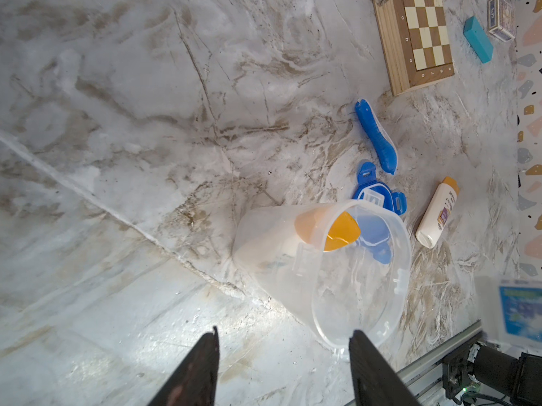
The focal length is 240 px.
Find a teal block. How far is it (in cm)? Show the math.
Location: (478, 39)
Endpoints: (466, 20), (490, 60)
Size in pixels = sqrt((490 - 466)**2 + (60 - 20)**2) = 47 px
Physical size ~ 9.2 cm
Depth = focal length * physical size / size in pixels = 240 * 9.2 / 47 = 47.0 cm
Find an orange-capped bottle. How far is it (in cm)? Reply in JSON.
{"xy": [438, 213], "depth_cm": 38.4}
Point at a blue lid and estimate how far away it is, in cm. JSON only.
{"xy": [375, 194], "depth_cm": 33.4}
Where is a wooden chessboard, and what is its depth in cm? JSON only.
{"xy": [416, 34], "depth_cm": 33.7}
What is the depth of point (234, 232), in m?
0.24
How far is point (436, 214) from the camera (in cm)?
38.3
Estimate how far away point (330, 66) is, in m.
0.30
